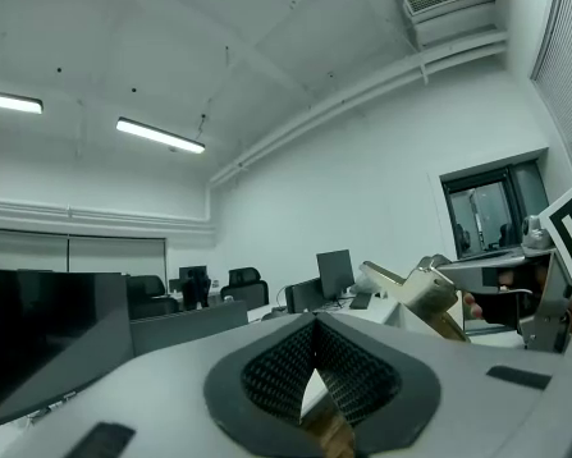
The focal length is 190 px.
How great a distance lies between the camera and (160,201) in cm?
333.9

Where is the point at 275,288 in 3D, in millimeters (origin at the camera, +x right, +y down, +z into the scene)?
(-167, 920, 2944)

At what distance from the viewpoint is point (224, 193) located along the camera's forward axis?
13.589 feet

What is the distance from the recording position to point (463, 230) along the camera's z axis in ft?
5.05

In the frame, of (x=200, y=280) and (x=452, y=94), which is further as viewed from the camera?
(x=200, y=280)

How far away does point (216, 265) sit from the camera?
13.681 ft

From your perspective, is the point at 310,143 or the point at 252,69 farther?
the point at 310,143

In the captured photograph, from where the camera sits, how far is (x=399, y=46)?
1.55 meters

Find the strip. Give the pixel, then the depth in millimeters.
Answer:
[388, 282], 219 millimeters

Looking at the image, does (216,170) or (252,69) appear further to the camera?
(216,170)

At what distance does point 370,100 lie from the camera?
2023 mm

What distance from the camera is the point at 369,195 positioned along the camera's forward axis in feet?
6.68

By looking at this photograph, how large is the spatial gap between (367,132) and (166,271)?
13.540ft

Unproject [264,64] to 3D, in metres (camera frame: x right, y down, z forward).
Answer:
(-0.312, -1.923, 1.841)

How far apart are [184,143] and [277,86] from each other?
1.50 metres

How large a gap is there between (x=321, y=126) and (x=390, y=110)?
3.269 ft

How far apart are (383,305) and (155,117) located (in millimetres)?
3755

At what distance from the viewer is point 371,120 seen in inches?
79.51
